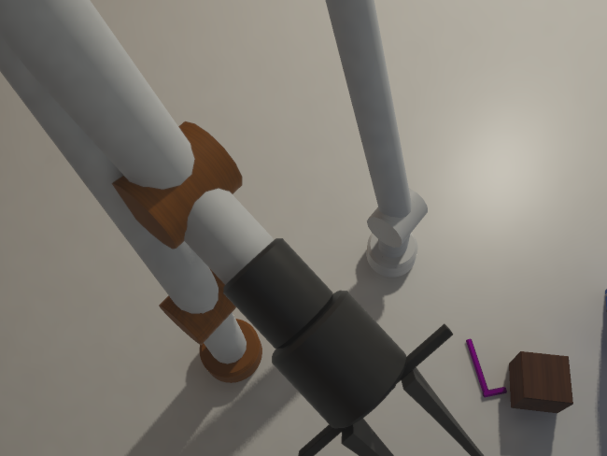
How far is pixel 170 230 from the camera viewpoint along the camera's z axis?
33.8 cm

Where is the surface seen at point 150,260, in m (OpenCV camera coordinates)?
(-0.120, 0.025, 0.433)

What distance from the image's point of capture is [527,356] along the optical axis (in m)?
0.634

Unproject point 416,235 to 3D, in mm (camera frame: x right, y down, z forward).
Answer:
(163, 11, 783)

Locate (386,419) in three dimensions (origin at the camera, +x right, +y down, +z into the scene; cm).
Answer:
(10.1, 23.3, 66.3)

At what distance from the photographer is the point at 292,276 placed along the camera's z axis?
344 millimetres

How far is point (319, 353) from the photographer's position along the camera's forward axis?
33.1 centimetres

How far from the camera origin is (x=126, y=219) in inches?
14.91

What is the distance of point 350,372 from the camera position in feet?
1.087

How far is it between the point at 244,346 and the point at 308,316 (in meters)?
0.350

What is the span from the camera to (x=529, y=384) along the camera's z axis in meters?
0.618

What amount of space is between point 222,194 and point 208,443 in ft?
1.390

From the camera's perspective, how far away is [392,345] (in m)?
0.354

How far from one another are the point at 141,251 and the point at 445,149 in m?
0.574

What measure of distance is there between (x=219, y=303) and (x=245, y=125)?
44.1cm

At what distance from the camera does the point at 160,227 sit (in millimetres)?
341
